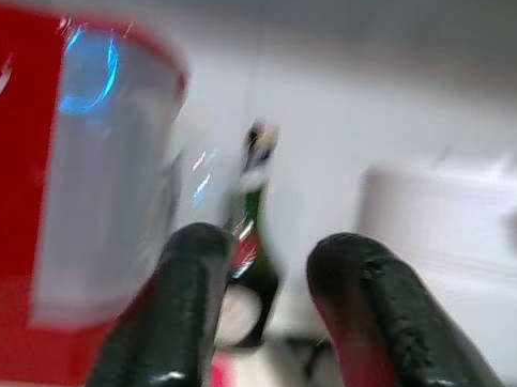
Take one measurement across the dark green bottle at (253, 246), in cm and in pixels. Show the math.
Physical size ≈ 22.8 cm
Opposite edges: (244, 347), (265, 125)
Apparent size = √((265 - 244)² + (347 - 125)²) = 223 px
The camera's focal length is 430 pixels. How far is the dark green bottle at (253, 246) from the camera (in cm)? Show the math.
Distance from the camera = focal length × physical size / apparent size = 430 × 22.8 / 223 = 44.0 cm
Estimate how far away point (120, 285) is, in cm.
34.3
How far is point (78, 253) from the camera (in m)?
0.31
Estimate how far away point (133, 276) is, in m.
0.36
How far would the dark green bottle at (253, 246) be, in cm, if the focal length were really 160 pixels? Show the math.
Distance from the camera = focal length × physical size / apparent size = 160 × 22.8 / 223 = 16.4 cm
